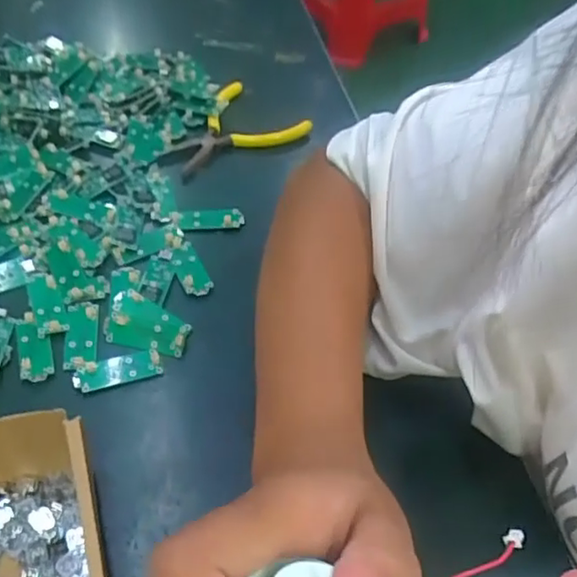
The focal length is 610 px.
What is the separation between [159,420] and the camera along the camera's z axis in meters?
0.335

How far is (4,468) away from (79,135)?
29.8 centimetres

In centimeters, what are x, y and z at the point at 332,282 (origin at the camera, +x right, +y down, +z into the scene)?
(2.2, -0.2, 32.0)

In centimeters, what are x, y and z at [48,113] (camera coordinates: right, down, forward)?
(-19.3, -13.8, 50.2)

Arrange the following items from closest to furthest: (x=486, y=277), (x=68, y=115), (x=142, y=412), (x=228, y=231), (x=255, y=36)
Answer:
(x=486, y=277) → (x=142, y=412) → (x=228, y=231) → (x=68, y=115) → (x=255, y=36)

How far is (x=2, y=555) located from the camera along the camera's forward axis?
0.266 metres

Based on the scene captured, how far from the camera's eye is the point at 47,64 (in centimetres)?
54.0

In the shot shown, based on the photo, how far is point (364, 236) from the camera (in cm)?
33.9

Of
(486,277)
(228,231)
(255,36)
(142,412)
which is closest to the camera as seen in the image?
(486,277)

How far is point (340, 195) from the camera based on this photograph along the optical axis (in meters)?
0.352

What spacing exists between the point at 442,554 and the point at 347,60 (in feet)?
6.437

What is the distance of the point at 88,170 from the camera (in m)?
0.466

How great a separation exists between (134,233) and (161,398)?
0.453 feet

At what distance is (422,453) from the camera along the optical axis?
1.141ft

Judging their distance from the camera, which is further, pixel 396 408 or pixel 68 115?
pixel 68 115

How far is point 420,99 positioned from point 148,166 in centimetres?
22.4

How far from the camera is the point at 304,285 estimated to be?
1.054ft

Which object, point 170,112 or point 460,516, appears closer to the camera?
point 460,516

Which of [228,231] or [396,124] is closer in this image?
[396,124]

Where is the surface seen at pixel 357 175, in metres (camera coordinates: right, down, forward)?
(0.037, -0.060, 0.350)

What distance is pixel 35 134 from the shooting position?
0.493m

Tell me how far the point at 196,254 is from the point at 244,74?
268mm

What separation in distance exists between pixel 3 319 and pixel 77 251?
0.212 ft
